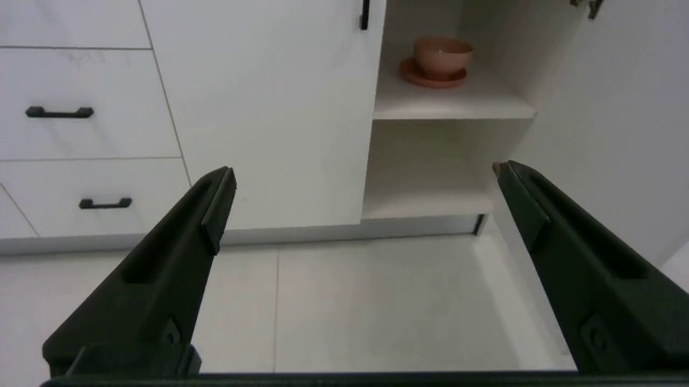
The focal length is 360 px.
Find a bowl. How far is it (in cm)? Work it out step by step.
Pixel: (444, 54)
Edge pixels: (415, 58), (469, 58)
Span in the image = 469 - 415 = 54 px
True span: about 12.9 cm
Depth = focal length * true span / span in the image = 360 * 12.9 / 54 = 86.0 cm
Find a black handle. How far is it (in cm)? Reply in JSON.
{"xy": [37, 112], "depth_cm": 64.4}
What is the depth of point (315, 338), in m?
0.79
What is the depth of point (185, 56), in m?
0.62
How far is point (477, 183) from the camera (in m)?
1.02
